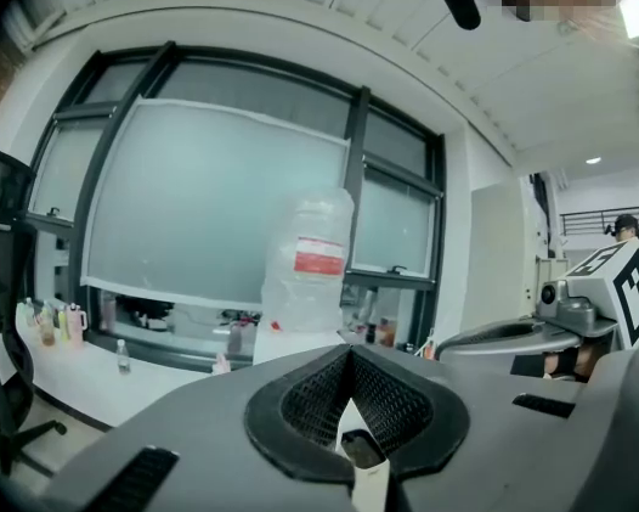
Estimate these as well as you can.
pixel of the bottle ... 307,263
